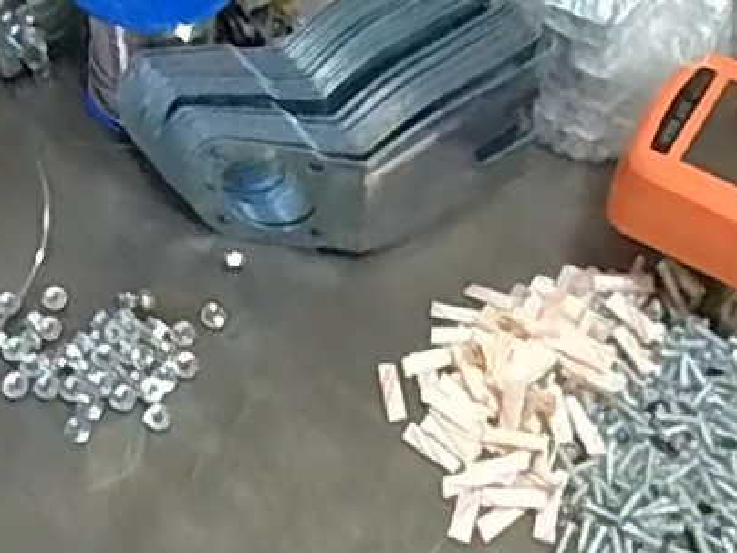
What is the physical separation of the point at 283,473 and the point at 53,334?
0.309 feet

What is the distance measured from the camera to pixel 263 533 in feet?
1.096

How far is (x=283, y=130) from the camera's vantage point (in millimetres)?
362

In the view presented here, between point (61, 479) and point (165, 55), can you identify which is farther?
point (165, 55)

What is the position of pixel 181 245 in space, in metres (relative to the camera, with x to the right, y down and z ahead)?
(-0.070, -0.011, 0.389)

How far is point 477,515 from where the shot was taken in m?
0.341

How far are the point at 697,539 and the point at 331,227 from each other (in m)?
0.162

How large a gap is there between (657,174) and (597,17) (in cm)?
6.7

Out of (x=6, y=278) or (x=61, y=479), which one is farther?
(x=6, y=278)

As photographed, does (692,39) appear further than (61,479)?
Yes

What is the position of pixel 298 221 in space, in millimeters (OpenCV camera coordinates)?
(-26, -20, 382)

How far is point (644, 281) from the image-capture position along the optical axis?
0.393m

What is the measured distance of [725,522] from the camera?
1.136ft

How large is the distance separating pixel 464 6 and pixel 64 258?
0.171 meters

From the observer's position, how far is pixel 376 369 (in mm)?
367

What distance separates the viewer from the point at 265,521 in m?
0.336

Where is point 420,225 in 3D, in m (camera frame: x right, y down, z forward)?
(0.018, -0.019, 0.403)

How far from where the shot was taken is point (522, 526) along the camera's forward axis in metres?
0.341

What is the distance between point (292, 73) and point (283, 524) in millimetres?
154

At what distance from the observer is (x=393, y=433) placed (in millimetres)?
355

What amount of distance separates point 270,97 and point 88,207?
0.084 meters
